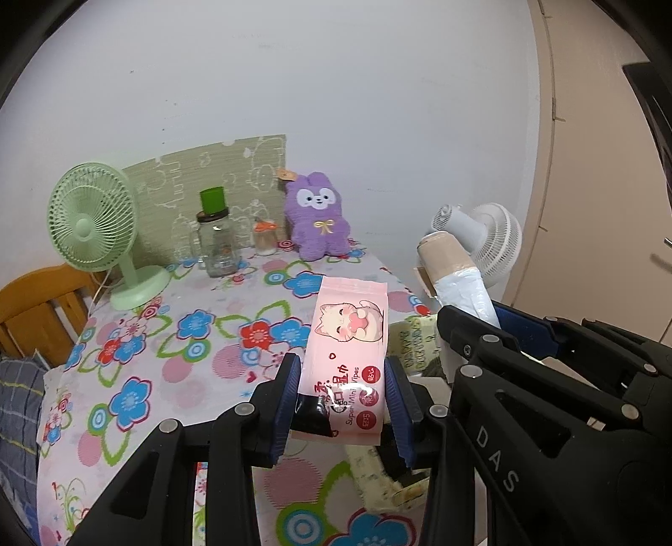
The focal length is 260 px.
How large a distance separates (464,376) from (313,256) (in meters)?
0.519

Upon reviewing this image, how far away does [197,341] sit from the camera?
357 millimetres

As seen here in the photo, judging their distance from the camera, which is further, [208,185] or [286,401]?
[208,185]

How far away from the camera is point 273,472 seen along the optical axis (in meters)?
0.196

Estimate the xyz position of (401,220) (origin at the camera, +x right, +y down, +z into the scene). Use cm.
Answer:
(20.6, -16.8, 79.4)

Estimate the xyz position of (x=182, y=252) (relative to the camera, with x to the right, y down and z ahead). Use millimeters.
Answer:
(-404, -61, 603)

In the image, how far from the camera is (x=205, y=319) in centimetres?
40.3

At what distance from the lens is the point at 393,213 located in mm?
773

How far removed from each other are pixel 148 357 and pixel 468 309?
1.415 feet

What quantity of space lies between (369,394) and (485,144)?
990 mm

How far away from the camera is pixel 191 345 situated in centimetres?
34.9

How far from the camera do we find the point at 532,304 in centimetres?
97.6

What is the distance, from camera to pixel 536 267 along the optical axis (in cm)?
93.2

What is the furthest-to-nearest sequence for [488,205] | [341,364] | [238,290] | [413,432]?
[488,205], [238,290], [341,364], [413,432]

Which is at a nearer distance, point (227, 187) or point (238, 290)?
point (238, 290)

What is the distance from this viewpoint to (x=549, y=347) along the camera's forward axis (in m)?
0.086

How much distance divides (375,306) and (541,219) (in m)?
1.172

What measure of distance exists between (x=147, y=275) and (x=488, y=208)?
96.3cm

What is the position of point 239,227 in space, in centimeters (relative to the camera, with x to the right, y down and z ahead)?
(-25.0, -12.0, 63.5)

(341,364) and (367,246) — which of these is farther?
(367,246)

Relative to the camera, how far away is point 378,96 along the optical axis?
1.908ft

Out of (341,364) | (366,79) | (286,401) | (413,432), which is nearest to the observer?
(413,432)

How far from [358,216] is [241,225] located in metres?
0.328
